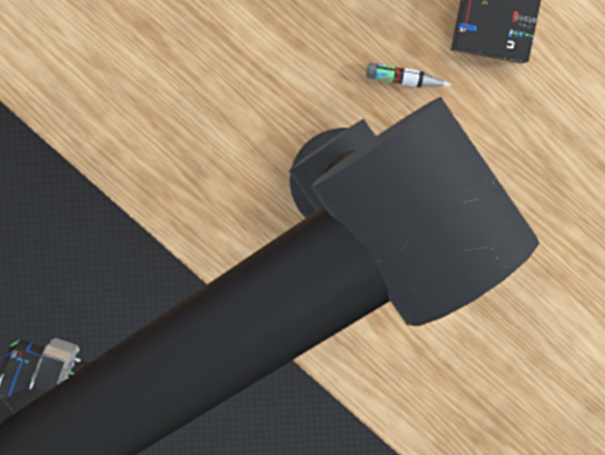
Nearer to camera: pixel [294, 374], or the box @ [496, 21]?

box @ [496, 21]

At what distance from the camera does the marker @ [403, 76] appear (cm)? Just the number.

117.7

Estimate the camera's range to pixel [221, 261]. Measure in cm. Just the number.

120.2

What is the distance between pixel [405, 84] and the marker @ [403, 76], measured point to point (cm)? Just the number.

1.1

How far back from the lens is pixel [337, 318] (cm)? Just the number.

61.5

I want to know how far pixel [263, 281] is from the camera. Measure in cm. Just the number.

61.9

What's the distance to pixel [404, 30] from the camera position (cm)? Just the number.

119.1

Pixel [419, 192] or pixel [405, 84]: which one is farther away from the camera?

pixel [405, 84]

